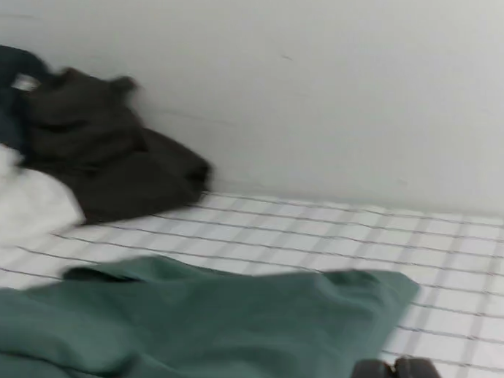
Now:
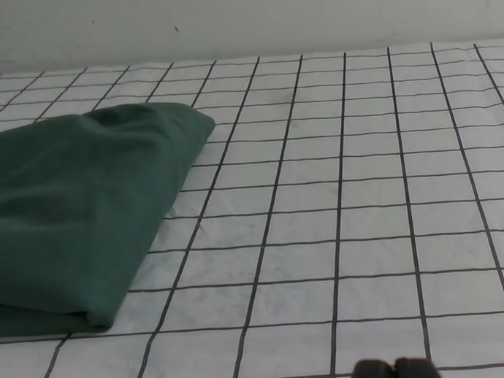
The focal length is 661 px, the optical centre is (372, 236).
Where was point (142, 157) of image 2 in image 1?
[358, 325]
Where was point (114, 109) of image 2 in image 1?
[345, 272]
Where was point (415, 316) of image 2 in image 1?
out of view
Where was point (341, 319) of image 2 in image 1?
out of view
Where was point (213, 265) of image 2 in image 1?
out of view
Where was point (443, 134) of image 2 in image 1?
out of view
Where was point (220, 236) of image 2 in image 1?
out of view
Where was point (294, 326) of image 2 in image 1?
out of view
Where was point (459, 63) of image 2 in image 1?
out of view
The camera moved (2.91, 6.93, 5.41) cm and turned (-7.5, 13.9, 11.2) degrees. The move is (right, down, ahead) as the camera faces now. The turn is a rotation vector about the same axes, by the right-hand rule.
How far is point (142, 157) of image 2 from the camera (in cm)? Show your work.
In image 1: (358, 325)
Lens distortion: small
With the camera's turn undone = (358, 325) rotated by (7.5, -13.9, -11.2) degrees = (205, 257)
Shift in y = 257 − 157 = 100 px
Pixels from centre = 257 − 236 = 21 px
Depth = (focal length × move down − pixels from centre × move ahead) / shift = (661 × 6.93 − 21 × 5.41) / 100 = (4580.73 − 113.61) / 100 = 4467.12 / 100 = 44.7 cm
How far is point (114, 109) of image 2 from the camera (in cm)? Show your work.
In image 1: (345, 272)
Lens distortion: small
With the camera's turn undone = (345, 272) rotated by (7.5, -13.9, -11.2) degrees = (180, 206)
Shift in y = 206 − 109 = 97 px
Pixels from centre = 206 − 236 = -30 px
Depth = (focal length × move down − pixels from centre × move ahead) / shift = (661 × 6.93 − (-30) × 5.41) / 97 = (4580.73 − (-162.3)) / 97 = 4743.03 / 97 = 48.9 cm
